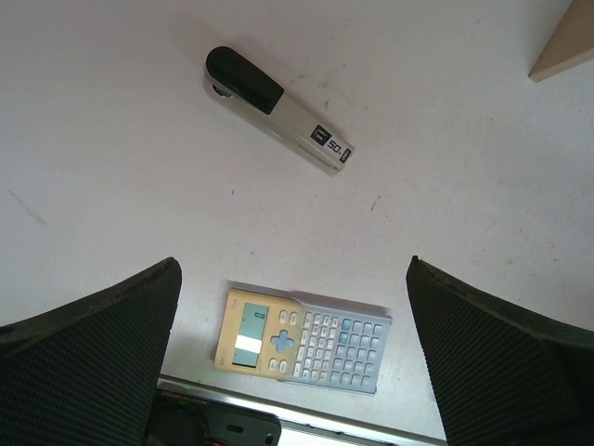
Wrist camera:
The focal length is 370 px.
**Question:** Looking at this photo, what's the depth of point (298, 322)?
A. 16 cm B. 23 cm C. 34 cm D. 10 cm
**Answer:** C

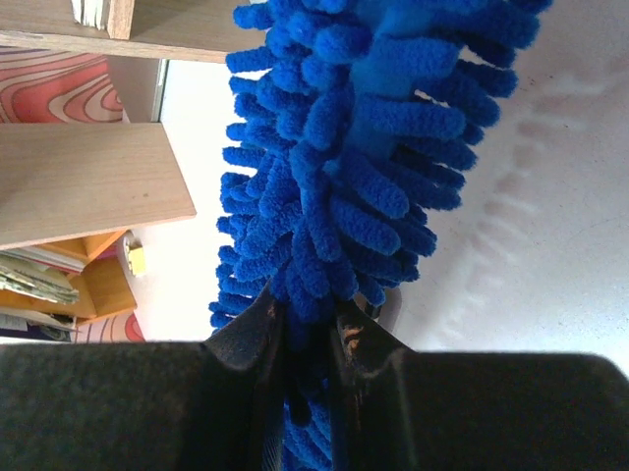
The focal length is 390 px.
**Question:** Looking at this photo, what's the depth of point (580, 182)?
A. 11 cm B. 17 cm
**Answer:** B

